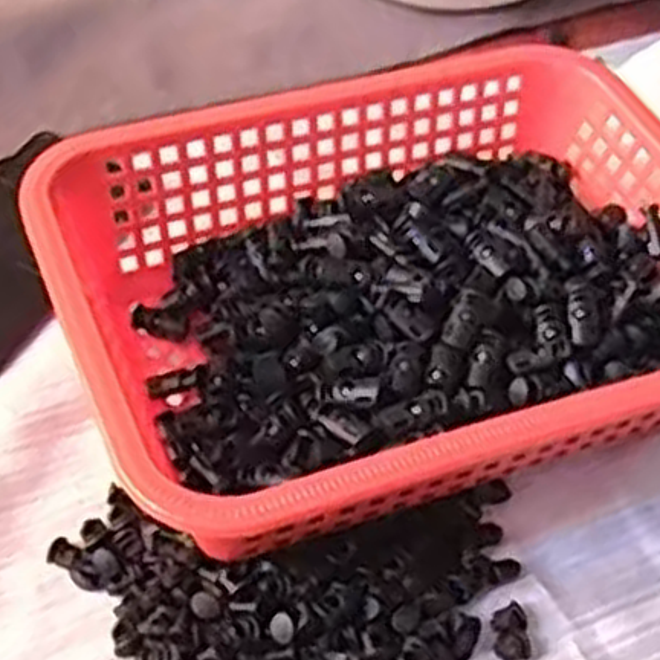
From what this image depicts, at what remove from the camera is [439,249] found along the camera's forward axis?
502 mm

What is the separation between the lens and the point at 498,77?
1.833 feet

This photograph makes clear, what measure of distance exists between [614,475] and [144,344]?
8.83 inches

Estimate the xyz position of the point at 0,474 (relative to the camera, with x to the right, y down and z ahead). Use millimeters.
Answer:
(-144, 63, 474)

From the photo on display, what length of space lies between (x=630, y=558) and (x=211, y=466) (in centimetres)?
18.4

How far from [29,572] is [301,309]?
160 mm

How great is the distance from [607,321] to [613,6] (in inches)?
12.48

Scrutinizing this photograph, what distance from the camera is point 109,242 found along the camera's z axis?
52.2 centimetres

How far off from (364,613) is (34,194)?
22.2cm

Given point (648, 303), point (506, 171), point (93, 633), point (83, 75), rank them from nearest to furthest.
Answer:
point (93, 633), point (648, 303), point (506, 171), point (83, 75)

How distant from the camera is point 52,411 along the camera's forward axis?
0.492 metres

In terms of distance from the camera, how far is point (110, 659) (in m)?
0.427

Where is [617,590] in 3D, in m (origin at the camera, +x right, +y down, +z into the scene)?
(0.121, 0.110, 0.463)

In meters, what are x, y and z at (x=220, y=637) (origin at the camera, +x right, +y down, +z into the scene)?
(-0.043, 0.121, 0.428)

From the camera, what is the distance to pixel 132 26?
0.668 m

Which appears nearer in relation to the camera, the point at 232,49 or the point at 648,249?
the point at 648,249

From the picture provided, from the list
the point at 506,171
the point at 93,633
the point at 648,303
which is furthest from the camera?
the point at 506,171

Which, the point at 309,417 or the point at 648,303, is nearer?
the point at 309,417

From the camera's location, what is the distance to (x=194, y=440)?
0.459 m

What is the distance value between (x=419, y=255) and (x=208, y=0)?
0.285m

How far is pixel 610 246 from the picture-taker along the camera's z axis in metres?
0.511

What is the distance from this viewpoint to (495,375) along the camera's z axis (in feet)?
1.504

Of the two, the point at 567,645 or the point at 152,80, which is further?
the point at 152,80
